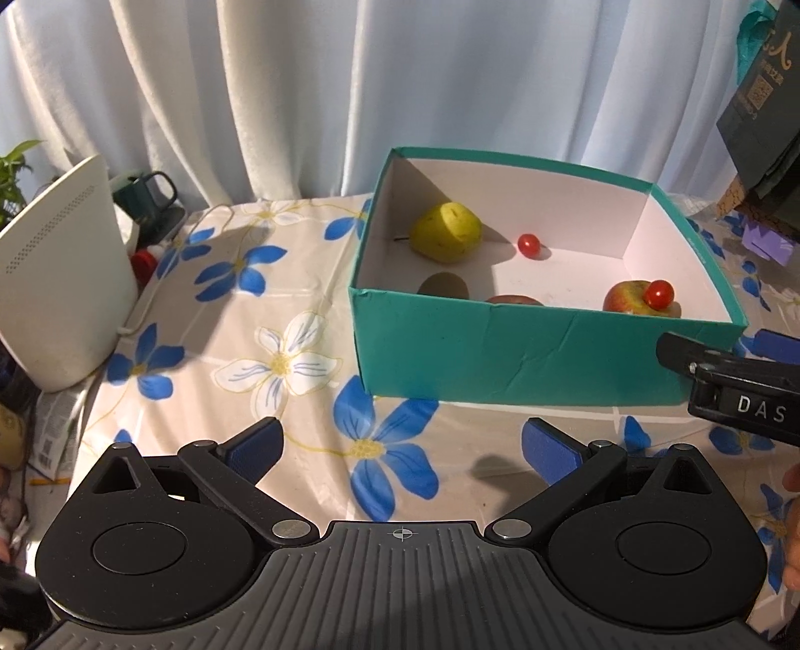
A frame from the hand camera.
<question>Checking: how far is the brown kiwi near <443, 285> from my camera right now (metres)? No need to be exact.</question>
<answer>0.31</answer>
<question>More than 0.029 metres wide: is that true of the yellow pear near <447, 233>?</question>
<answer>yes</answer>
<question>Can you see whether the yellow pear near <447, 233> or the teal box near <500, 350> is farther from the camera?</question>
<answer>yellow pear</answer>
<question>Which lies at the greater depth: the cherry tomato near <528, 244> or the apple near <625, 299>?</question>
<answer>cherry tomato</answer>
